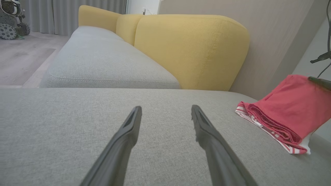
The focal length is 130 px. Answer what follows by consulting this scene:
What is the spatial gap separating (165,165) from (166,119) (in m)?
0.10

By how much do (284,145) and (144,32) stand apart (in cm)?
124.2

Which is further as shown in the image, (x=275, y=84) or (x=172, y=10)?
(x=172, y=10)

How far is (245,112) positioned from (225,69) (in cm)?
37.1

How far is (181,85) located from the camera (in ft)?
2.35

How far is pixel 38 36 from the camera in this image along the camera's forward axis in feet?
6.93

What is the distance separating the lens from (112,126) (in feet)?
0.63

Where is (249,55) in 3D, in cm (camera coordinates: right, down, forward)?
(47.7, -24.7, 70.0)

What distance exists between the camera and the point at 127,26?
5.268 feet

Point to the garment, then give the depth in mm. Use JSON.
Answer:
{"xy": [289, 111], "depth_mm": 315}

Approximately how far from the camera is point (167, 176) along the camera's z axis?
0.14 m

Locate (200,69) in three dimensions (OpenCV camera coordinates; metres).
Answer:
(0.171, -0.143, 0.619)

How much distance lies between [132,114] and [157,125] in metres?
0.13

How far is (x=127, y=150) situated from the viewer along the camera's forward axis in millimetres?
74

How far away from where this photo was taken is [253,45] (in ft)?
2.23

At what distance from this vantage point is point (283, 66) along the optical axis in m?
0.60

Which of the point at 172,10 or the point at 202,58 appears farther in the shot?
the point at 172,10
